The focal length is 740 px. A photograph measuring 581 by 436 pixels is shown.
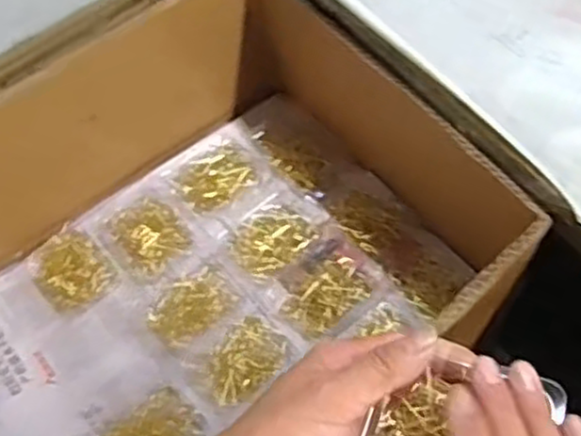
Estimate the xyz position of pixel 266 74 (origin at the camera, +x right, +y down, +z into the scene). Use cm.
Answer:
(-2.2, -14.0, 73.2)

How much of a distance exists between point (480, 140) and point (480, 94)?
0.102 feet

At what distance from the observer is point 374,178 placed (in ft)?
2.26

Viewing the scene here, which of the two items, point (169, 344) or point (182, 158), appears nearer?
point (169, 344)

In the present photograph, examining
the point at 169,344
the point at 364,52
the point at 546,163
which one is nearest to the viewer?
the point at 546,163

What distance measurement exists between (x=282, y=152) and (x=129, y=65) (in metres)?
0.16

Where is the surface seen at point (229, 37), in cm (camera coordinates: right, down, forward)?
(-5.0, -15.0, 62.3)

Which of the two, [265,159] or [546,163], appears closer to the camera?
[546,163]

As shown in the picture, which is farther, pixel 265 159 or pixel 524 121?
pixel 265 159

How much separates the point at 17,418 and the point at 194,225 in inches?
7.85

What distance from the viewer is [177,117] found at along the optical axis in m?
0.65

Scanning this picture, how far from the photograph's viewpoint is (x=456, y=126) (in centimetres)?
49.2

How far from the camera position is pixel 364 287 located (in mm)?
597

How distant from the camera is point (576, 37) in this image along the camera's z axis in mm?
492

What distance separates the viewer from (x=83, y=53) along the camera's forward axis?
1.841 ft

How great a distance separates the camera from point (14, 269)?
653 mm

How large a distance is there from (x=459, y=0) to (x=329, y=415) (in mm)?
334

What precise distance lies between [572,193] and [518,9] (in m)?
0.15

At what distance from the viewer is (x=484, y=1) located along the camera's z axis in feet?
1.70

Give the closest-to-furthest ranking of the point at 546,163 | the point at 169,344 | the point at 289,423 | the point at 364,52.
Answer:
the point at 289,423 → the point at 546,163 → the point at 364,52 → the point at 169,344

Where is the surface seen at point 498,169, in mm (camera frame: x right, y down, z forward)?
(137, -32, 475)

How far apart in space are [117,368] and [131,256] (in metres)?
0.09

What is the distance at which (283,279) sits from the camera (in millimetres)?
612
